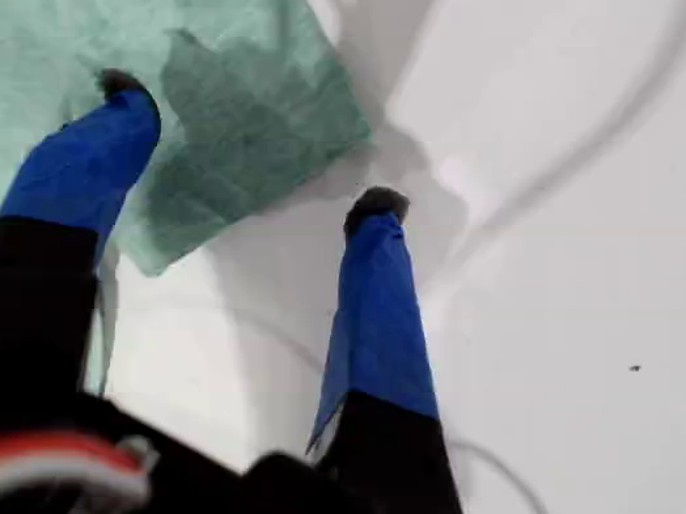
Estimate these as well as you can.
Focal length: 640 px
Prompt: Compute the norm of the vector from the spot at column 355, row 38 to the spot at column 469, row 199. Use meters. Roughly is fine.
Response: That's roughly 0.06 meters.

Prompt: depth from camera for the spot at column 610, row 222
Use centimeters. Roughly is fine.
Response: Its depth is about 19 centimeters.

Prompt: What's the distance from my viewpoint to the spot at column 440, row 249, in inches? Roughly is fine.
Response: About 8 inches.

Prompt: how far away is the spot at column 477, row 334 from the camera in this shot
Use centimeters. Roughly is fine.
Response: About 22 centimeters from the camera.

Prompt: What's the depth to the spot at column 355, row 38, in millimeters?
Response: Somewhere near 188 millimeters.

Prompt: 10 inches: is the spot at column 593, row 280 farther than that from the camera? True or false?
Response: false

